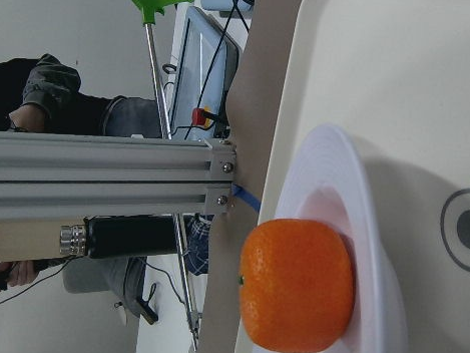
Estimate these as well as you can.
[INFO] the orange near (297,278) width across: 2.0 inches.
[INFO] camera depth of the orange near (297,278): 7.6 inches.
